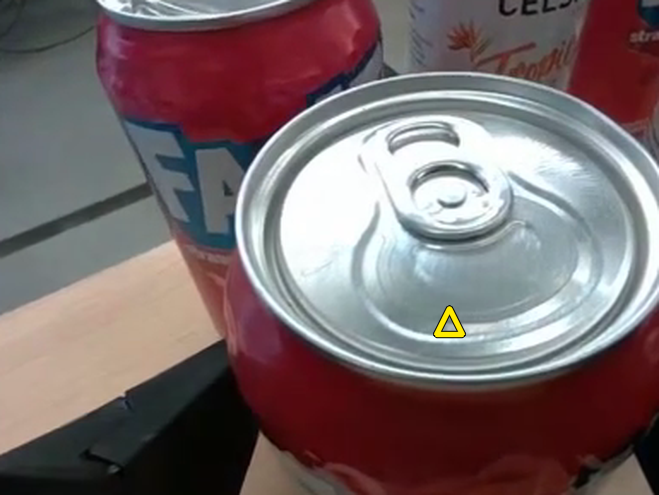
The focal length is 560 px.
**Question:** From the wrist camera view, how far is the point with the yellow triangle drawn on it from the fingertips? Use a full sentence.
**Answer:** Measured at the fingertips, my distance to the point with the yellow triangle drawn on it is 0.048 meters.

